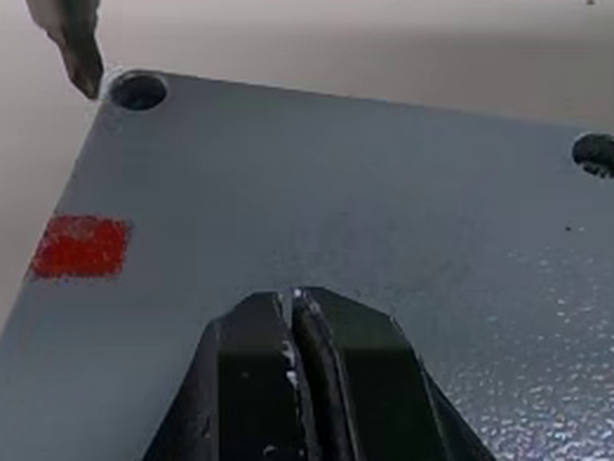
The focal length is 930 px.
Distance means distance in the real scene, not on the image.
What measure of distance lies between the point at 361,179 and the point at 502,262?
2.0 centimetres

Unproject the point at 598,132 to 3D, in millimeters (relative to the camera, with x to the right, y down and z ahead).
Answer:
(37, -13, 123)

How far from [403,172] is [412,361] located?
3.5 centimetres

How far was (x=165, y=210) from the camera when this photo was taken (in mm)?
111

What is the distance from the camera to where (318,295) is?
101 mm

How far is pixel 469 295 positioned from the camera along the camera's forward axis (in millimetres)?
106

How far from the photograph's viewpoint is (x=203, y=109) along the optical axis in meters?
0.120

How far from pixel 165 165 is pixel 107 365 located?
0.029 meters

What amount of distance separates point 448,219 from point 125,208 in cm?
3.9

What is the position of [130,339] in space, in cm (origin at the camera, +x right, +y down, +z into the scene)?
(-1.9, 1.2, 9.8)

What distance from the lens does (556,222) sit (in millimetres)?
113

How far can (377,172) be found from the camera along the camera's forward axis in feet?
0.380

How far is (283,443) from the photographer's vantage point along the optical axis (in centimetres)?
7.3

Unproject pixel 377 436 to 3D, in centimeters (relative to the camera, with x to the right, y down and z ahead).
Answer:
(0.6, 1.6, 7.3)

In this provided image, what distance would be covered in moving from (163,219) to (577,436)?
0.170ft

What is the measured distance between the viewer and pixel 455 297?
106 mm

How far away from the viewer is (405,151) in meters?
0.118
